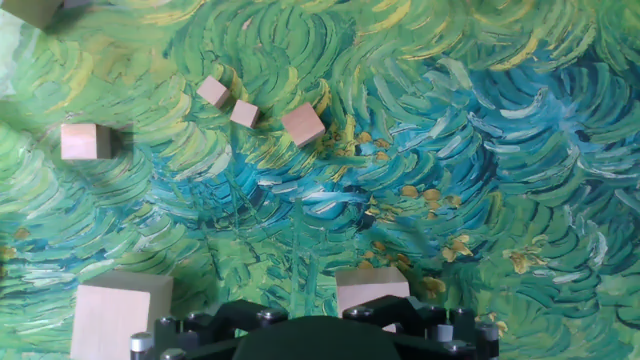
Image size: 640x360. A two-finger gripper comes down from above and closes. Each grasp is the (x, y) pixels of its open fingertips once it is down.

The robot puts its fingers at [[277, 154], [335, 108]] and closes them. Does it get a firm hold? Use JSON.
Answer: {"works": true}

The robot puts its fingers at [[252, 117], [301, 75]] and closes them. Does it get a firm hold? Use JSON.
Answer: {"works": false, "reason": "misses"}

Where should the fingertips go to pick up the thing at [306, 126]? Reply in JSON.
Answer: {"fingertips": [[279, 141], [327, 112]]}

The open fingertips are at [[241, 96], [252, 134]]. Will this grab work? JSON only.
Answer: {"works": true}

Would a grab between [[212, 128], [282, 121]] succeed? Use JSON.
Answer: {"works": false, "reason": "blocked"}

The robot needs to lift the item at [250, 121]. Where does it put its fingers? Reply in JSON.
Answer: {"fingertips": [[234, 139], [257, 91]]}

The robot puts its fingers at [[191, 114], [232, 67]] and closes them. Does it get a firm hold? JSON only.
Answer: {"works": true}

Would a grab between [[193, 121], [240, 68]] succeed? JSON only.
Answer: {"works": true}

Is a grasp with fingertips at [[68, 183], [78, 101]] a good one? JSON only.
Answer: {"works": true}

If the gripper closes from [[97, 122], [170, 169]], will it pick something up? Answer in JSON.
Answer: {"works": false, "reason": "finger_hits_object"}

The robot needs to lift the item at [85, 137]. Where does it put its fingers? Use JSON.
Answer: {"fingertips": [[82, 173], [92, 113]]}

